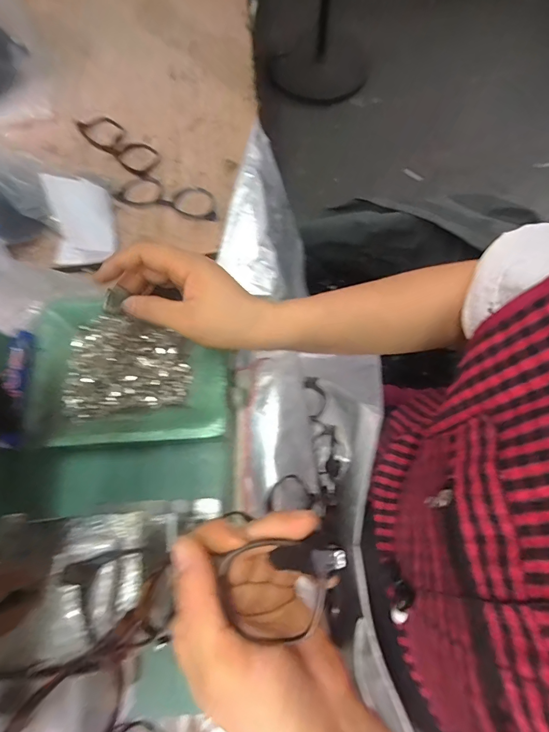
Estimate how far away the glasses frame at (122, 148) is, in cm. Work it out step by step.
Opposite edges: (75, 121), (151, 175)
Real size ≈ 15.3 cm
Size in pixels = √((151 - 75)² + (175 - 121)²) = 93 px
Focal length ≈ 390 px
Distance from the camera = focal length · real size / size in pixels = 390 · 15.3 / 93 = 64.2 cm
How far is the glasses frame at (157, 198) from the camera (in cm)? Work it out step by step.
Opposite edges: (112, 194), (218, 215)
Real size ≈ 16.0 cm
Size in pixels = √((218 - 112)² + (215 - 194)²) = 108 px
Distance from the camera = focal length · real size / size in pixels = 390 · 16.0 / 108 = 57.8 cm
